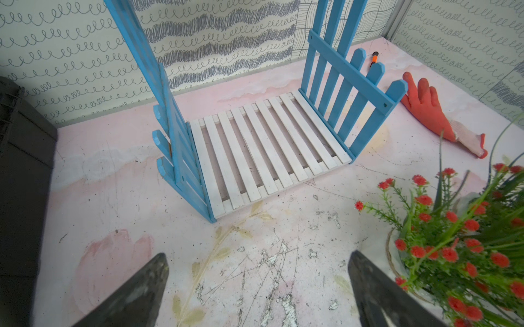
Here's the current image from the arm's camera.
Lateral shift needed to align the end effector with the red-flowered plant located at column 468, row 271, in cm? No need to be exact.
Right 16 cm

up or down, gripper frame, gripper line to the red-flowered plant, how far
Report lengths in cm. No need to be exact.
Down 5 cm

What's the z-distance of the red-flowered plant from the camera, in cm? No need to be exact.
14 cm

